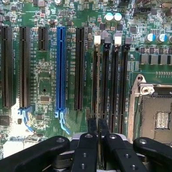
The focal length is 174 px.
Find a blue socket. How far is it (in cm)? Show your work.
Pixel: (60, 69)
Edges: (60, 111), (61, 26)
Span in pixels = sqrt((61 - 60)**2 + (111 - 26)**2) = 85 px
True span ~ 8.9 cm
Distance = focal length * true span / span in pixels = 174 * 8.9 / 85 = 18.2 cm
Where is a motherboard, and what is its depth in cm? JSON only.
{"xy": [47, 87], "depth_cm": 19.7}
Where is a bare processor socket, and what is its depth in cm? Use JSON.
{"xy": [164, 115], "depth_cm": 19.4}
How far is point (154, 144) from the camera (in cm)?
9.8
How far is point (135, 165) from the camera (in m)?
0.08
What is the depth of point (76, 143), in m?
0.11
